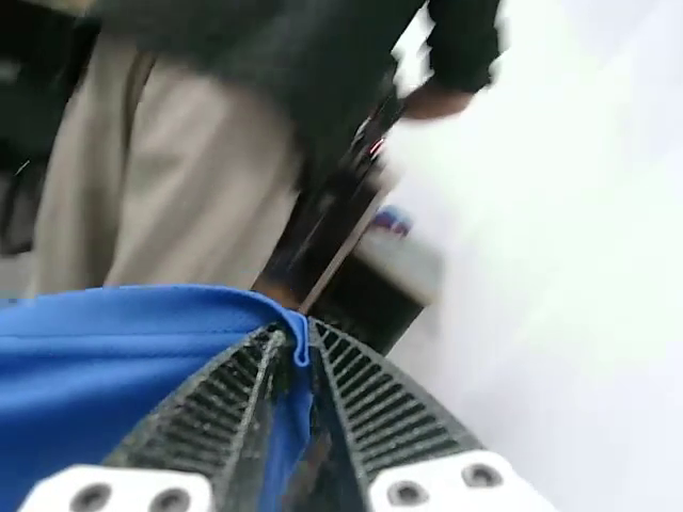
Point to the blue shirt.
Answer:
[116, 351]

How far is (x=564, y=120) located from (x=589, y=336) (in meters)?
0.634

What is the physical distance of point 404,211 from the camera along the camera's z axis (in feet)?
5.646

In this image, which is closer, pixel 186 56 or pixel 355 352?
pixel 355 352

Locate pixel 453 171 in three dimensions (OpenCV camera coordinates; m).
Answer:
(0.393, -0.264, 1.628)

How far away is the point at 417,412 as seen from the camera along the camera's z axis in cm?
9.4

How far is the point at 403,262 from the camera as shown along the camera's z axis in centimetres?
141.9

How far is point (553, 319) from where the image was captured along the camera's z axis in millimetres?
1263

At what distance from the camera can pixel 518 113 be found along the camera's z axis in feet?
4.952

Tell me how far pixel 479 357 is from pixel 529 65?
35.46 inches

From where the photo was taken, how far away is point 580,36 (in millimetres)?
1407

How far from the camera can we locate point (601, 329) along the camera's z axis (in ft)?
3.811

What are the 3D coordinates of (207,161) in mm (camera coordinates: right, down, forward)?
(-143, -98, 538)

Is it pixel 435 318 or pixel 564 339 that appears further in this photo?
pixel 435 318

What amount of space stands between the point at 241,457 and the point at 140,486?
2.0cm

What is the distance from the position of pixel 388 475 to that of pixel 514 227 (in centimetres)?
146.8

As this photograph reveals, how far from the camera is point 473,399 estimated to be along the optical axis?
4.427 ft

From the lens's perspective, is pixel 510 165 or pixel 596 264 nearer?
pixel 596 264
